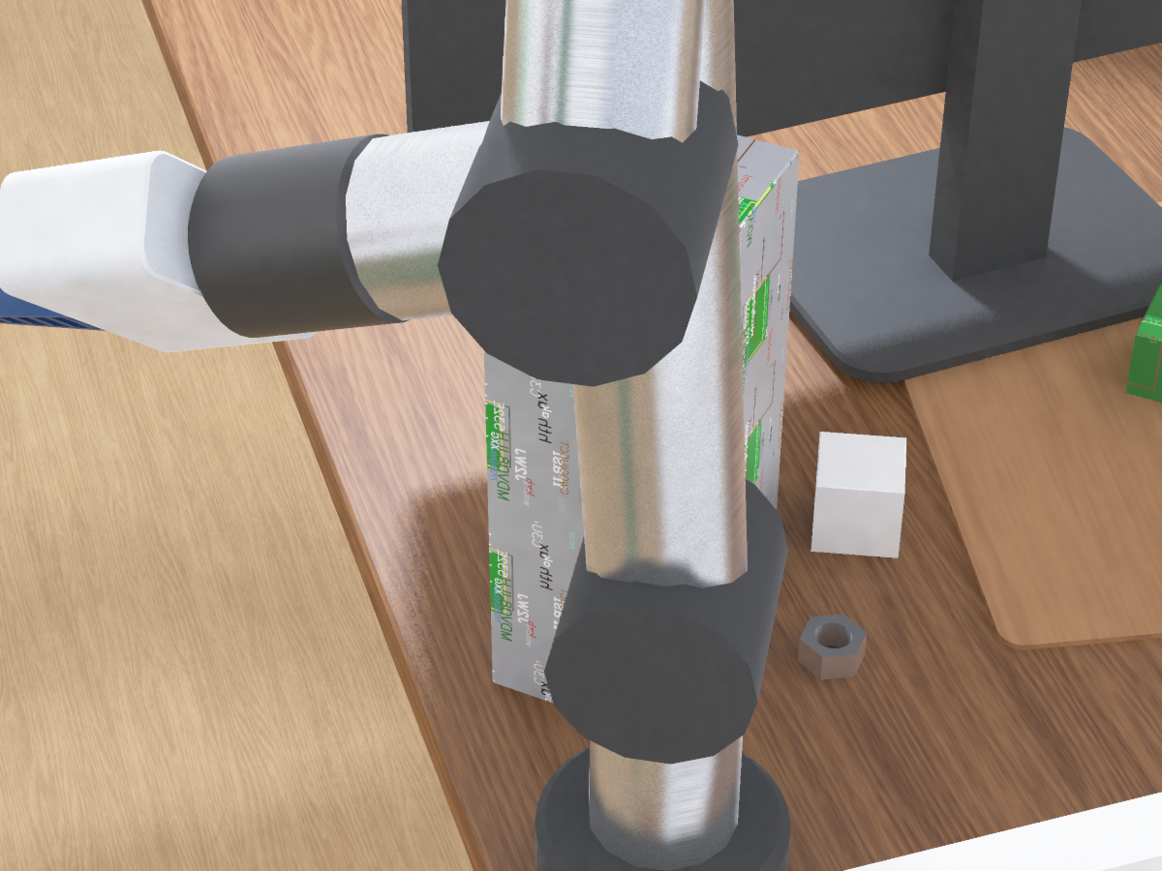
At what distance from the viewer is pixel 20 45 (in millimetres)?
3222

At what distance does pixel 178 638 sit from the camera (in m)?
2.398

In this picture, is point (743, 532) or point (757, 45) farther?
point (757, 45)

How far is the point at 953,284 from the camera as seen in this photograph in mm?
1340

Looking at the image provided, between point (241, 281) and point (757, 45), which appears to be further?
point (757, 45)

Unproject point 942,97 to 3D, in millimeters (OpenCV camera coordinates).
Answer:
(207, -194, 1505)

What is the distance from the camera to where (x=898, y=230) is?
1377 mm

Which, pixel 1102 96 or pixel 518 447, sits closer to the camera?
pixel 518 447

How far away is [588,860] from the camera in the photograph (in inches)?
39.61

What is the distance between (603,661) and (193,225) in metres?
0.217

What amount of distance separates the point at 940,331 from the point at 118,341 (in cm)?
158.8

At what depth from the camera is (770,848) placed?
101.1 centimetres

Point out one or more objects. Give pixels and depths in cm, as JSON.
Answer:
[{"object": "cube", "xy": [859, 495], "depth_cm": 117.4}]

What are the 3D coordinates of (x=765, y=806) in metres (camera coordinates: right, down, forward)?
(0.072, 0.145, 1.028)

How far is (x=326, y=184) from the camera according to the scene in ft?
2.640

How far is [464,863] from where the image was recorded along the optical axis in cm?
218.7

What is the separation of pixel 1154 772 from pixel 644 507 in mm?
316

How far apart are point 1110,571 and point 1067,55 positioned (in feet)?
0.869
